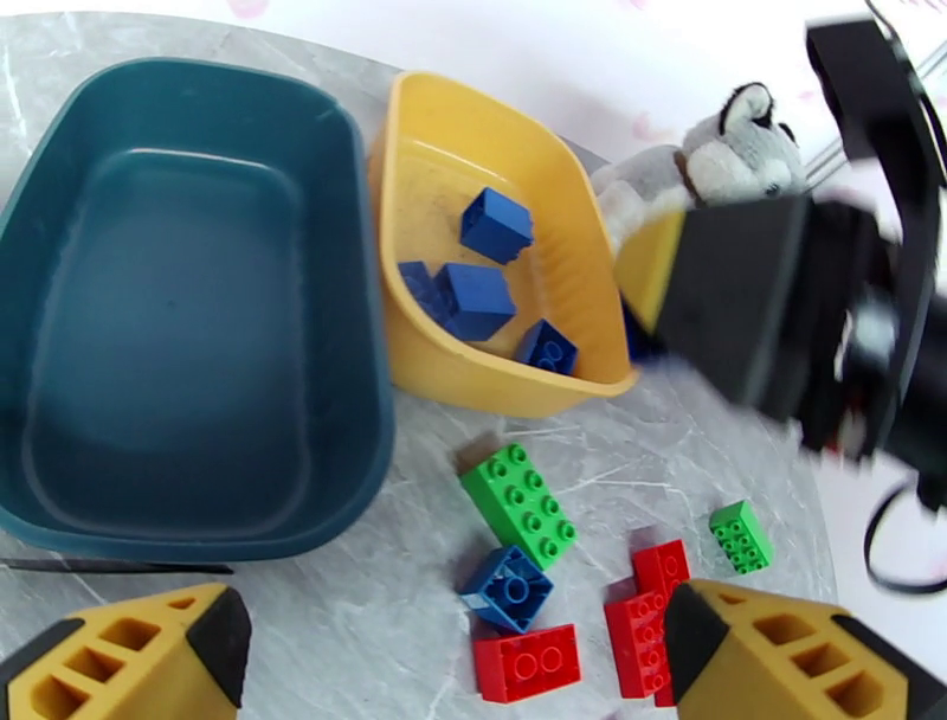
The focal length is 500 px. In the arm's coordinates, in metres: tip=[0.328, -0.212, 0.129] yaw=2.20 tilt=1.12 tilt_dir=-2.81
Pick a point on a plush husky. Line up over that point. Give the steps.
Plush husky: pixel (738, 153)
Where the gripper would land: (312, 623)
Error right in the picture: about 0.208 m
Error up in the picture: about 0.284 m
Picture right, in the arm's axes = (cos(yaw), sin(yaw)) = (cos(2.20), sin(2.20)) = (-0.589, 0.808)
Picture up, in the arm's axes = (-sin(yaw), cos(yaw)) = (-0.808, -0.589)
Move = error right * picture right + error up * picture up = 0.208 * (-0.589, 0.808) + 0.284 * (-0.808, -0.589) = (-0.352, 0.001) m
New position = tip + move = (0.328, -0.212) + (-0.352, 0.001) = (-0.024, -0.211) m
Distance to move = sqrt((-0.352)^2 + 0.001^2) = 0.352 m
Lined up to begin with (within 0.02 m)? 0.352 >= 0.02, so no
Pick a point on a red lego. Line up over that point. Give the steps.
Red lego: pixel (534, 663)
Where the gripper would land: (312, 623)
Error right in the picture: about 0.099 m
Error up in the picture: about -0.017 m
Picture right, in the arm's axes = (cos(yaw), sin(yaw)) = (cos(2.20), sin(2.20)) = (-0.589, 0.808)
Picture up, in the arm's axes = (-sin(yaw), cos(yaw)) = (-0.808, -0.589)
Move = error right * picture right + error up * picture up = 0.099 * (-0.589, 0.808) + (-0.017) * (-0.808, -0.589) = (-0.045, 0.090) m
New position = tip + move = (0.328, -0.212) + (-0.045, 0.090) = (0.283, -0.122) m
Distance to move = sqrt((-0.045)^2 + 0.090^2) = 0.101 m
Lined up to begin with (within 0.02 m)? 0.101 >= 0.02, so no
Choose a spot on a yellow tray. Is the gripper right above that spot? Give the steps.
Yellow tray: pixel (449, 141)
Where the gripper would land: (312, 623)
Error right in the picture: about 0.049 m
Error up in the picture: about 0.338 m
Picture right, in the arm's axes = (cos(yaw), sin(yaw)) = (cos(2.20), sin(2.20)) = (-0.589, 0.808)
Picture up, in the arm's axes = (-sin(yaw), cos(yaw)) = (-0.808, -0.589)
Move = error right * picture right + error up * picture up = 0.049 * (-0.589, 0.808) + 0.338 * (-0.808, -0.589) = (-0.302, -0.159) m
New position = tip + move = (0.328, -0.212) + (-0.302, -0.159) = (0.026, -0.371) m
Distance to move = sqrt((-0.302)^2 + (-0.159)^2) = 0.341 m
Lined up (within 0.02 m)? 0.341 >= 0.02, so no
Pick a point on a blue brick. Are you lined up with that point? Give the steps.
Blue brick: pixel (508, 591)
Where the gripper would land: (312, 623)
Error right in the picture: about 0.085 m
Error up in the picture: about 0.020 m
Picture right, in the arm's axes = (cos(yaw), sin(yaw)) = (cos(2.20), sin(2.20)) = (-0.589, 0.808)
Picture up, in the arm's axes = (-sin(yaw), cos(yaw)) = (-0.808, -0.589)
Move = error right * picture right + error up * picture up = 0.085 * (-0.589, 0.808) + 0.020 * (-0.808, -0.589) = (-0.066, 0.057) m
New position = tip + move = (0.328, -0.212) + (-0.066, 0.057) = (0.262, -0.155) m
Distance to move = sqrt((-0.066)^2 + 0.057^2) = 0.087 m
Lined up (within 0.02 m)? 0.087 >= 0.02, so no
